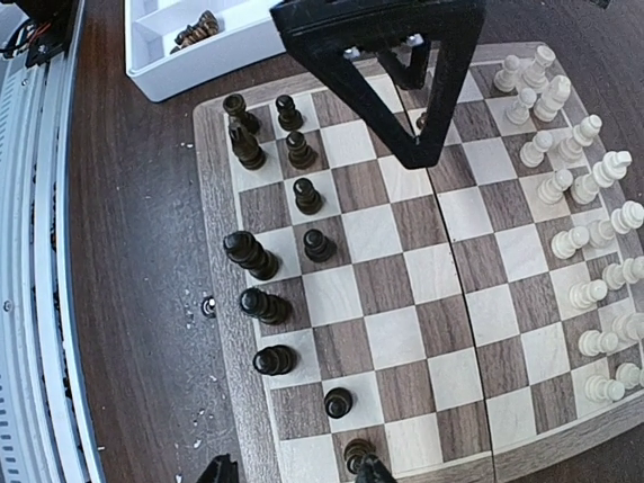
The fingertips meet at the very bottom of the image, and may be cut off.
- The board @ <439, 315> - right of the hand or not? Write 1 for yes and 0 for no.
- 1
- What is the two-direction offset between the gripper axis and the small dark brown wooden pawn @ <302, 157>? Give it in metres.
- The alignment correction needed for the small dark brown wooden pawn @ <302, 157> in gripper coordinates is 0.005 metres right and 0.058 metres up.
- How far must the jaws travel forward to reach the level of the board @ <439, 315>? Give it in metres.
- Projected onto the approach axis, the distance from the fingertips to the board @ <439, 315> comes to 0.110 metres.
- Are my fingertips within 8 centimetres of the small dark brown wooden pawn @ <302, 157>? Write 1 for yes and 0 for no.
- 0
